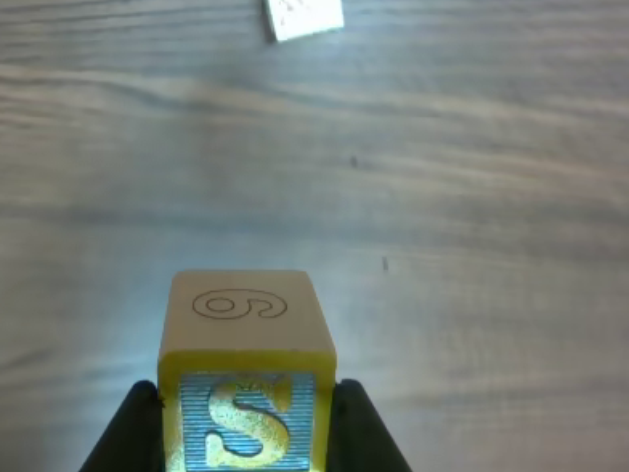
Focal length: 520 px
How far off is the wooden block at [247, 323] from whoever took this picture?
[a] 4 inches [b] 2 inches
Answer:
a
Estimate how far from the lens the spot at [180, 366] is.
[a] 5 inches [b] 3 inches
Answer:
b
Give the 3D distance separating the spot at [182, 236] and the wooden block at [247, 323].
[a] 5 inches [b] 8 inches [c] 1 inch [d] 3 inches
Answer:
b
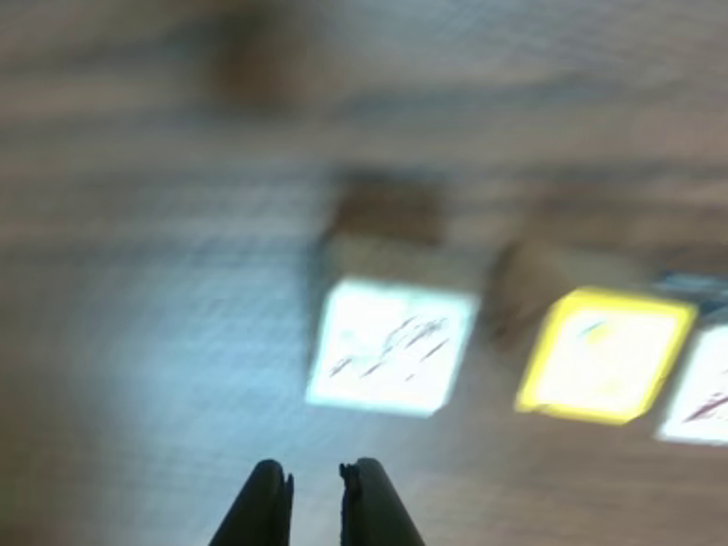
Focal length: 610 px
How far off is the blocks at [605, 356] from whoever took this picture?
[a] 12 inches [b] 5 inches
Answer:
b
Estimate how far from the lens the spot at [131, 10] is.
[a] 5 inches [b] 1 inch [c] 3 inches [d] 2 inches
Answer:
a
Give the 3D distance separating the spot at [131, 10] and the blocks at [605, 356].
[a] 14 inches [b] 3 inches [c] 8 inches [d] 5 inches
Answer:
d
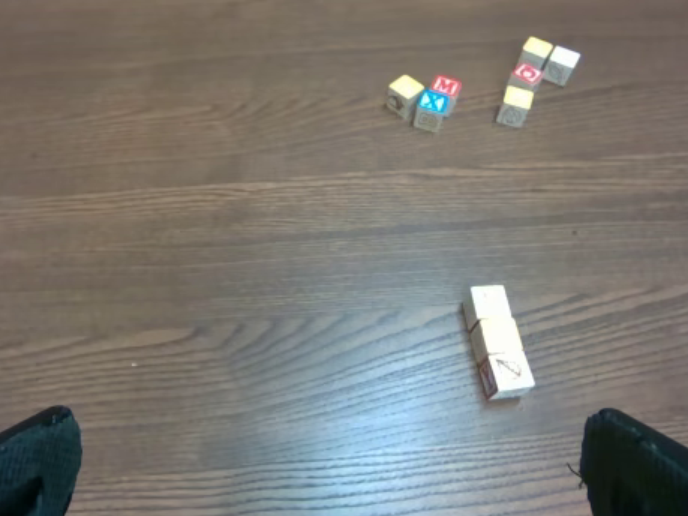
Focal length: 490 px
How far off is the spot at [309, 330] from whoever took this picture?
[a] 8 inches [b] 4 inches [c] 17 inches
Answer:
c
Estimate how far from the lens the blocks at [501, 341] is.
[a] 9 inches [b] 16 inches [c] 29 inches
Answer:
b
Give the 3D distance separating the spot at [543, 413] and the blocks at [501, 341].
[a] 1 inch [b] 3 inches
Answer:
b
